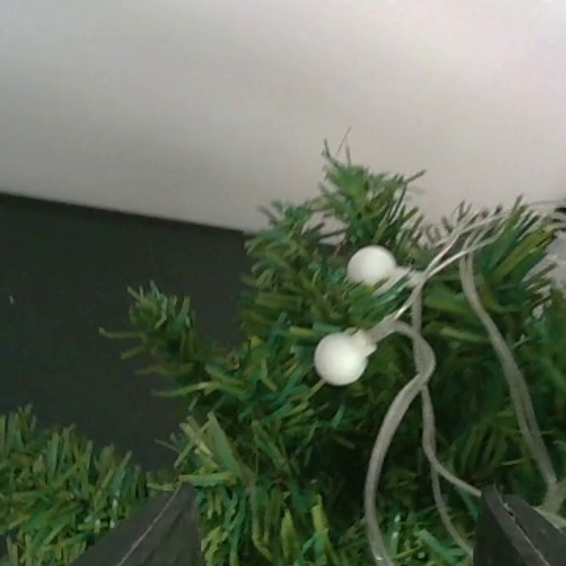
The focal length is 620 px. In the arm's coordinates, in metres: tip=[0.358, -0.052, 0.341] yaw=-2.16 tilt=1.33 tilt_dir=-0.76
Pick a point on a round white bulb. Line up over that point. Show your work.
Round white bulb: at (341, 354)
Spot straight below the gripper: below the picture
Offset right in the picture ≈ 0.023 m
Offset up in the picture ≈ 0.075 m
Picture right, in the arm's axes = (cos(yaw), sin(yaw)) = (cos(-2.16), sin(-2.16)) = (-0.556, -0.831)
Picture up, in the arm's axes = (-sin(yaw), cos(yaw)) = (0.831, -0.556)
Move = offset right · picture right + offset up · picture up = 0.023 · (-0.556, -0.831) + 0.075 · (0.831, -0.556) = (0.050, -0.061) m
Goal = tip + move = (0.358, -0.052) + (0.050, -0.061) = (0.408, -0.113) m
Length of the move = √(0.050² + (-0.061)²) = 0.079 m
Lined up before moving (within 0.02 m)? 0.079 ≥ 0.02, so no
